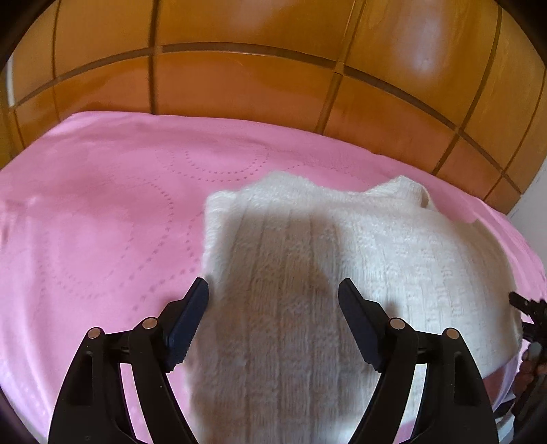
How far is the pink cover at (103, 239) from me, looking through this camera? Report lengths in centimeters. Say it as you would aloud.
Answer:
Sixteen centimetres
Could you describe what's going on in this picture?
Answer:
A greyish-beige cloth lies draped over a pink, faintly patterned surface. Glossy orange-brown panels with dark lines stand behind it. Black gripper parts show at the bottom, and another dark mechanical piece pokes in at the right edge.
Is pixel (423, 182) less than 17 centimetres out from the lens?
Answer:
No
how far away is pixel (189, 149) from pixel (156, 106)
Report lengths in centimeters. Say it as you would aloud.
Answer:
Twenty-one centimetres
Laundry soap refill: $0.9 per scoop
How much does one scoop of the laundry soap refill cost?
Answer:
$0.9
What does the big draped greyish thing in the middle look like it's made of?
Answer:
Soft fabric
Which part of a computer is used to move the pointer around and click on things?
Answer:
The mouse
